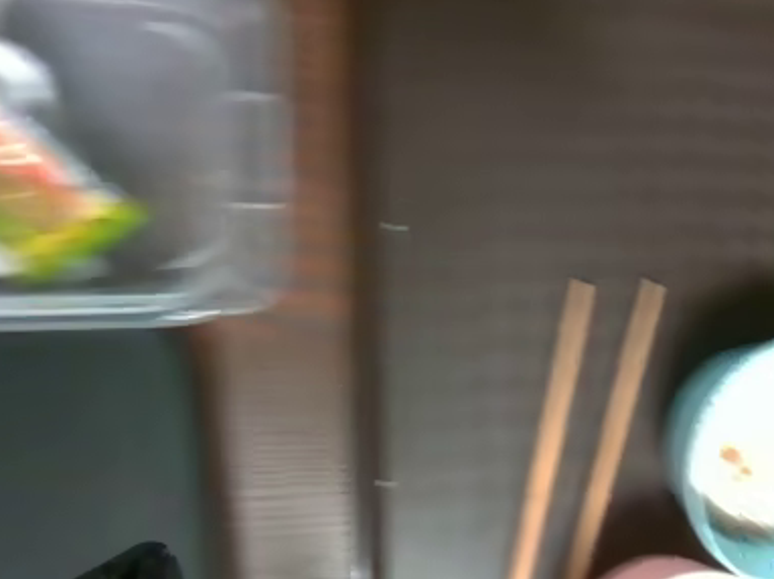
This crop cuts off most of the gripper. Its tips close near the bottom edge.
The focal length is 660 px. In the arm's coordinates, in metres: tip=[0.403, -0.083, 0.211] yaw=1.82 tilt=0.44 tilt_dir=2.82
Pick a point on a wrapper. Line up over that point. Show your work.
Wrapper: pixel (35, 189)
Where the gripper would land: (370, 372)
Gap right in the picture ≈ -0.123 m
Gap up in the picture ≈ 0.075 m
Picture right, in the arm's axes = (cos(yaw), sin(yaw)) = (cos(1.82), sin(1.82)) = (-0.247, 0.969)
Picture up, in the arm's axes = (-sin(yaw), cos(yaw)) = (-0.969, -0.247)
Move = gap right · picture right + gap up · picture up = -0.123 · (-0.247, 0.969) + 0.075 · (-0.969, -0.247) = (-0.042, -0.138) m
Target = tip + move = (0.403, -0.083) + (-0.042, -0.138) = (0.361, -0.221) m
Distance to move = √((-0.042)² + (-0.138)²) = 0.144 m
Already lined up (within 0.02 m)? 0.144 ≥ 0.02, so no
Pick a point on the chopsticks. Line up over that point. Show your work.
Chopsticks: pixel (594, 497)
Where the gripper would land: (370, 372)
Gap right in the picture ≈ 0.112 m
Gap up in the picture ≈ -0.068 m
Picture right, in the arm's axes = (cos(yaw), sin(yaw)) = (cos(1.82), sin(1.82)) = (-0.247, 0.969)
Picture up, in the arm's axes = (-sin(yaw), cos(yaw)) = (-0.969, -0.247)
Move = gap right · picture right + gap up · picture up = 0.112 · (-0.247, 0.969) + (-0.068) · (-0.969, -0.247) = (0.038, 0.125) m
Target = tip + move = (0.403, -0.083) + (0.038, 0.125) = (0.441, 0.042) m
Distance to move = √(0.038² + 0.125²) = 0.131 m
Already lined up (within 0.02 m)? 0.131 ≥ 0.02, so no
